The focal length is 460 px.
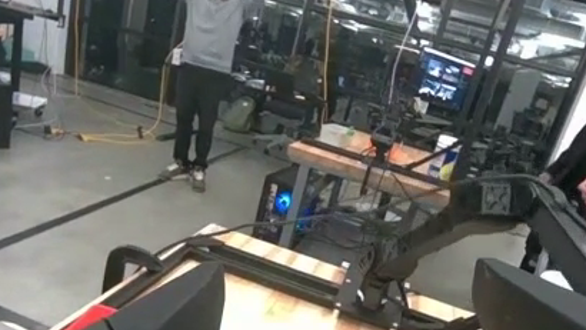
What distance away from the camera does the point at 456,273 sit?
3.18 meters

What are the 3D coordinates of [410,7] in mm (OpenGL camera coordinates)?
(1210, 1597, -4771)

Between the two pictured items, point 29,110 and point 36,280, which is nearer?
point 36,280

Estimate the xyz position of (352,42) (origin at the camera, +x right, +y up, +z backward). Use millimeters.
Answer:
(617, 1255, -4820)

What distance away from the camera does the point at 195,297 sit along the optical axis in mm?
84

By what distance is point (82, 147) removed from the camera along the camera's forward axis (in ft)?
13.90

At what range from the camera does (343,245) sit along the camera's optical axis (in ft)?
9.93

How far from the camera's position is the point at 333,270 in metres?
0.99

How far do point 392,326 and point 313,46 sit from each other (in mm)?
4344

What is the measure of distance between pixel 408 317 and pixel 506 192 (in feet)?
1.36

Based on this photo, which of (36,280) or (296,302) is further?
(36,280)

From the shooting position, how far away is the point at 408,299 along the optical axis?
93.1 cm

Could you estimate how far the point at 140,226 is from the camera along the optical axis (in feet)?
9.88

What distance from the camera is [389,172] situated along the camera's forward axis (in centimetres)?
210.3

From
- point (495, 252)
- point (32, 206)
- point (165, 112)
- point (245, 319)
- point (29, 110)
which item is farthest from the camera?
point (165, 112)

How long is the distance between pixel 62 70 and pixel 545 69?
5.03m

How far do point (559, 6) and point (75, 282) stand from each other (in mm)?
4737

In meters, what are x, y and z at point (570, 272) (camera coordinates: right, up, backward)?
(0.276, -0.106, -0.437)

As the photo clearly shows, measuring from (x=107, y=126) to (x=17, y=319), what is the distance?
3.35 meters

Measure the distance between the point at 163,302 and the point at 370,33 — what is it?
4.97 m

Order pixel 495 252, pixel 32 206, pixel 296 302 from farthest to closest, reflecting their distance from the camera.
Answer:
pixel 495 252 → pixel 32 206 → pixel 296 302

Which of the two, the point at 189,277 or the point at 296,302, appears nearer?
the point at 189,277

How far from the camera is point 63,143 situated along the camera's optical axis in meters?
4.24
